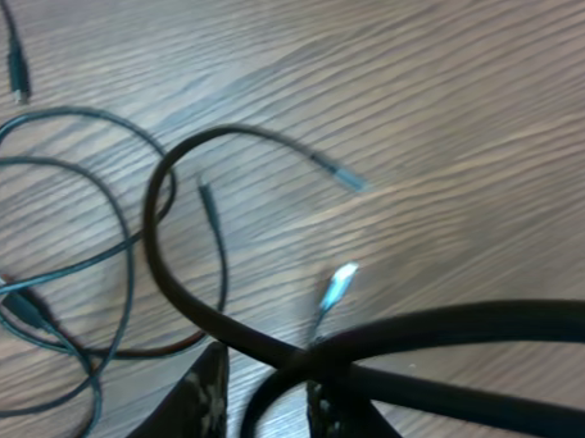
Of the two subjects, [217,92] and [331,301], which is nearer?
[217,92]

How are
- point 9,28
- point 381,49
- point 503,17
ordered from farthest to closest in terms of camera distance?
point 503,17 > point 381,49 > point 9,28

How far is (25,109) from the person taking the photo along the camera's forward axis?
259 mm

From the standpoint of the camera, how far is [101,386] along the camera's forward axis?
0.276 meters

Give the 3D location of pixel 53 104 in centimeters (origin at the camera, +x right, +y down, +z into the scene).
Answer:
(-15.6, -7.5, 26.3)

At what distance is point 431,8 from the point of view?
329mm

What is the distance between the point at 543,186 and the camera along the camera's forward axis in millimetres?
360

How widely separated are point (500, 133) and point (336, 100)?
5.69 inches

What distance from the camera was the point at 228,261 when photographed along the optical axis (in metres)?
0.295

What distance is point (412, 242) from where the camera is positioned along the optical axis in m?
0.331

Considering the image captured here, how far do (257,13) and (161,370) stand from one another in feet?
0.857

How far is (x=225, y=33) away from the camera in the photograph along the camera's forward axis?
0.290 m

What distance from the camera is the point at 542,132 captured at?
1.177ft

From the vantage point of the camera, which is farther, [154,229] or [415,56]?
[415,56]

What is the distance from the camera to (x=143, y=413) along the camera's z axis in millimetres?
283

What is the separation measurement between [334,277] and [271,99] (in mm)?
139

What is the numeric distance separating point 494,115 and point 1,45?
0.362 m

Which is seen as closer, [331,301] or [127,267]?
[127,267]

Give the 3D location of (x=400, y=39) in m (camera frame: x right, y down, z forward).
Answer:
(0.083, -0.139, 0.323)

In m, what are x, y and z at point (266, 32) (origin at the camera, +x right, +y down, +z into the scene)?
(-0.019, -0.134, 0.297)

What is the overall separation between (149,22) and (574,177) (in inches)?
14.40

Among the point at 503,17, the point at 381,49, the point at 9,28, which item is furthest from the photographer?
the point at 503,17

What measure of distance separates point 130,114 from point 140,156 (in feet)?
0.095
